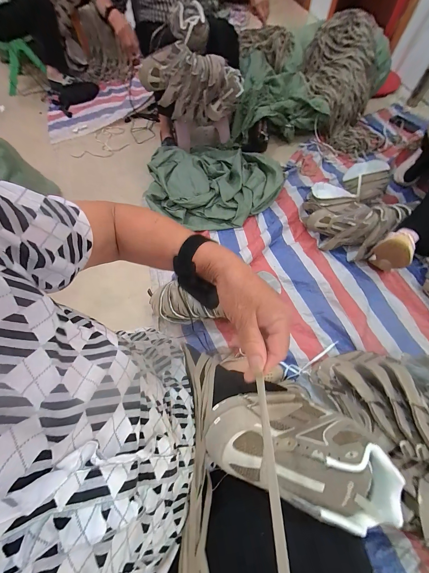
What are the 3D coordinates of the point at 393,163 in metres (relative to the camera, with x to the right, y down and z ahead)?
(0.929, -0.637, 1.139)

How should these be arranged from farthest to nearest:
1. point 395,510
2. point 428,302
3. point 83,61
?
point 83,61
point 428,302
point 395,510

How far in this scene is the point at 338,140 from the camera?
1.255 metres

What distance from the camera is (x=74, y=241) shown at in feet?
0.759

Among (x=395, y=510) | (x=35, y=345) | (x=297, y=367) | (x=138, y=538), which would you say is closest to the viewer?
(x=35, y=345)

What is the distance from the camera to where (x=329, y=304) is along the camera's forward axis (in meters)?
0.811

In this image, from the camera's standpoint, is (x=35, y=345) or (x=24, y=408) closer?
(x=24, y=408)

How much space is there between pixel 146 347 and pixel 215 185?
35.70 inches

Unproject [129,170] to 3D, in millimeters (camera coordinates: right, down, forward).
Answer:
(-511, -701, 1325)

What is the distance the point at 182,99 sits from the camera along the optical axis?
901 mm

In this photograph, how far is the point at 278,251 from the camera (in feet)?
3.112

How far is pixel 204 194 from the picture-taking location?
1.039 metres

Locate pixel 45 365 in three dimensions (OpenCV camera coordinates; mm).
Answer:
(-128, 60, 166)

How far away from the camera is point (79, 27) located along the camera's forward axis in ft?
5.383

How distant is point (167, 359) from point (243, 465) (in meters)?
0.176

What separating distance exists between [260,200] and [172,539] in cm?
107.1

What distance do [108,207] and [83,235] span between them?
0.231 feet

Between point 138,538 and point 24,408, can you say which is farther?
point 138,538

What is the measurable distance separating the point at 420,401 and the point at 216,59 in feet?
4.239

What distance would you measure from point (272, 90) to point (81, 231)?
1.396m

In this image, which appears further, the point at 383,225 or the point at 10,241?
the point at 383,225

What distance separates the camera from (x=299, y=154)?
3.991 feet

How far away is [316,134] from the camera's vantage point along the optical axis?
1.268m
